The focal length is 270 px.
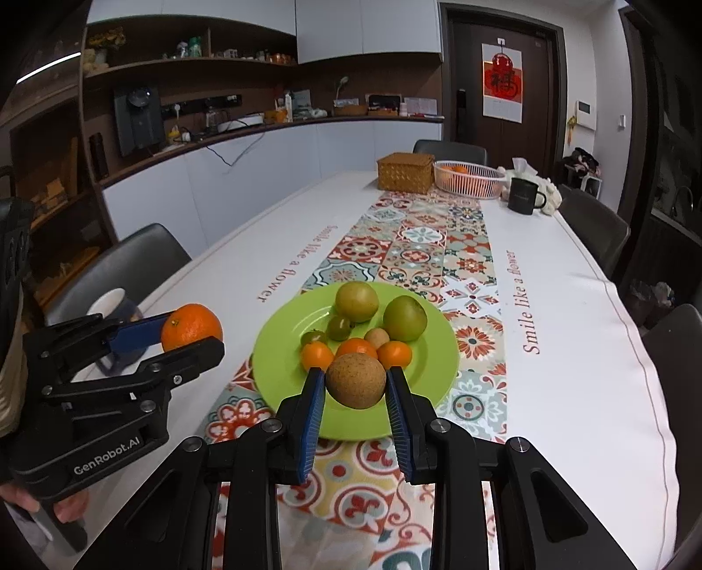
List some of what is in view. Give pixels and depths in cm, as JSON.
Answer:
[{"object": "round brown fruit", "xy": [356, 382], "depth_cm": 11.0}]

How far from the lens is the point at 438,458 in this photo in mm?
64

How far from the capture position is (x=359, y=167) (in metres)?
1.802

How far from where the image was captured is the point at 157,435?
0.075 meters

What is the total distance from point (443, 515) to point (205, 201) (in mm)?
1270

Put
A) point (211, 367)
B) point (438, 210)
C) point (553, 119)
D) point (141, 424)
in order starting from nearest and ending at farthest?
point (141, 424) → point (211, 367) → point (438, 210) → point (553, 119)

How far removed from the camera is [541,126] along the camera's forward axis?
1.442 metres

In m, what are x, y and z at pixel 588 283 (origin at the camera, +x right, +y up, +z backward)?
(0.456, 0.036, -0.383)

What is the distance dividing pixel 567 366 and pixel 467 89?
7.338 feet

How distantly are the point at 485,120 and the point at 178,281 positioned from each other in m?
2.295

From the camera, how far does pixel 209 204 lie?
1030 mm

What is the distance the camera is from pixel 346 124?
1.618 metres

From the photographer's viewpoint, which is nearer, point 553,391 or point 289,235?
point 553,391

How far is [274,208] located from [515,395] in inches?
28.63

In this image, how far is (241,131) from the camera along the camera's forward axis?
3.494ft

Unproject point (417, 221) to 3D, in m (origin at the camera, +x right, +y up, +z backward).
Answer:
(0.141, 0.182, -0.583)

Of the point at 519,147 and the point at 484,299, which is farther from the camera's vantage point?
the point at 519,147

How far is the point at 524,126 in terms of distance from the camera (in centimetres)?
150.9
